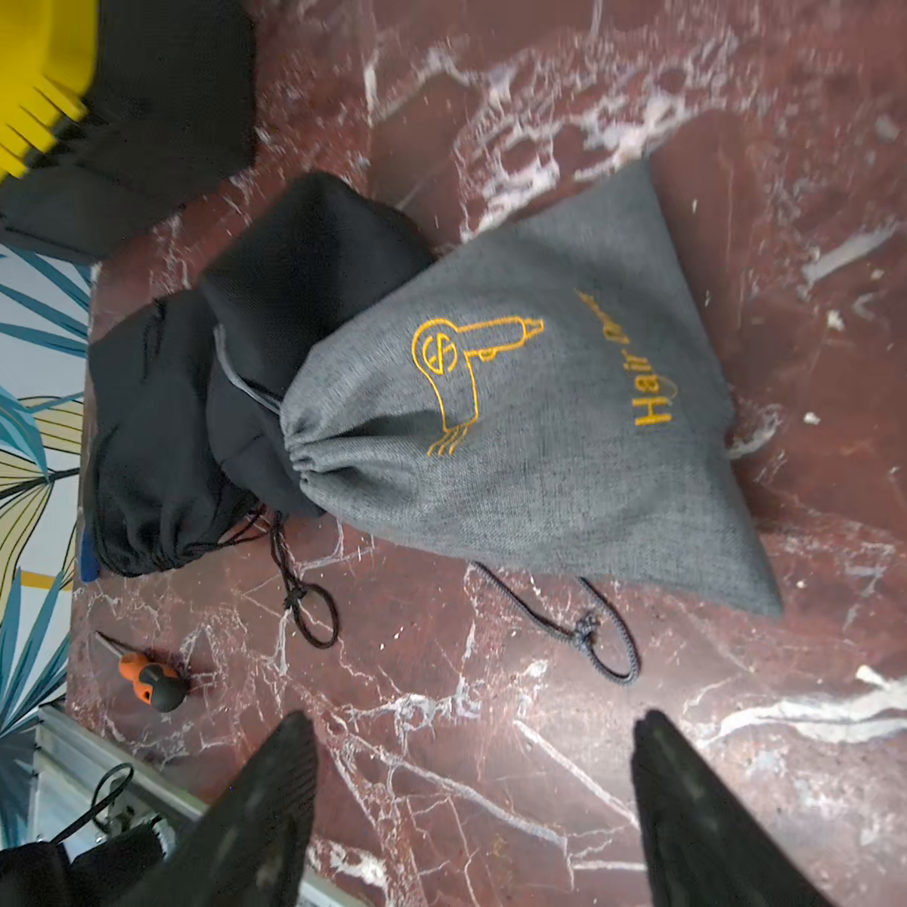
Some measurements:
(1) Which way is the grey pouch at (527, 409) from the fingertips, left or right, and how far?
A: right: 0.02m B: left: 0.02m
Solution: A
(2) how far ahead along the gripper direction is the grey pouch at (527, 409)
A: 0.27m B: 0.13m C: 0.55m
Solution: B
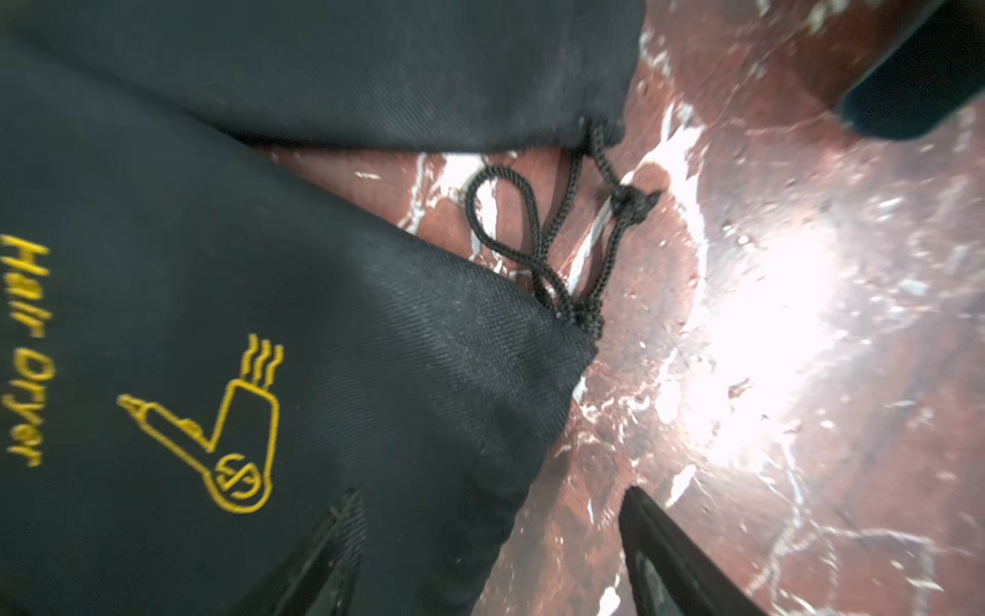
(3) Which way is the black pouch at (214, 346) from the fingertips, left or right, and how far?
A: left: 0.10m B: right: 0.10m
Solution: A
(4) how far ahead along the gripper direction is the black pouch at (214, 346)
A: 0.08m B: 0.26m C: 0.04m D: 0.14m
Solution: C
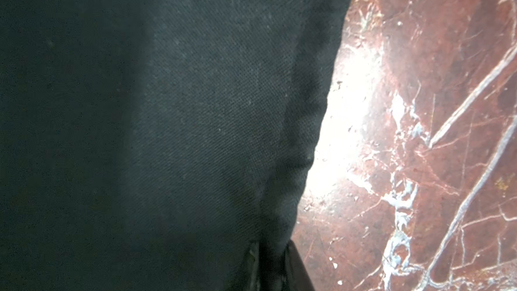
(5) Which way is the black pouch at (171, 114) from the fingertips, left or right, and how far?
A: left: 0.05m B: right: 0.05m
Solution: A
